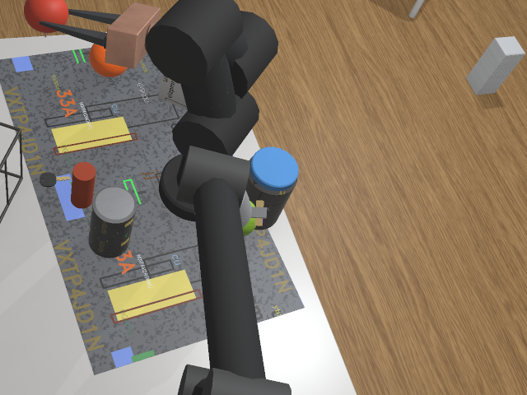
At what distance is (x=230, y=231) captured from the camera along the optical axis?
0.821 meters

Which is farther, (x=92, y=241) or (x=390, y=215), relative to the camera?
(x=390, y=215)

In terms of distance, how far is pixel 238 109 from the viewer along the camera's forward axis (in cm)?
111.5

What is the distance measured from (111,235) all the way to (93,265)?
0.272 ft

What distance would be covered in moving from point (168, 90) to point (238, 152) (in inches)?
6.89

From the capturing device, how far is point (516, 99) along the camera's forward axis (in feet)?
9.651

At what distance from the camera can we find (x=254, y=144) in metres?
1.396

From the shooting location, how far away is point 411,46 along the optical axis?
9.688ft

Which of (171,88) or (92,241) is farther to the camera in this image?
(171,88)

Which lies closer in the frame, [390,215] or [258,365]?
[258,365]

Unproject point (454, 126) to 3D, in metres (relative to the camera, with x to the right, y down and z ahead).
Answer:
(0.723, -0.270, 2.769)

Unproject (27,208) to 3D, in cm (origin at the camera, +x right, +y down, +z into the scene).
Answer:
(-38.9, 1.8, 120.2)

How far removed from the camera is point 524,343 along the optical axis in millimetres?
2322

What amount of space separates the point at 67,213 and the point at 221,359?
1.941 feet

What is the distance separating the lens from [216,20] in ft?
3.253

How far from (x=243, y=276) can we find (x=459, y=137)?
6.976 feet

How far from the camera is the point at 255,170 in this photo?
1.184m
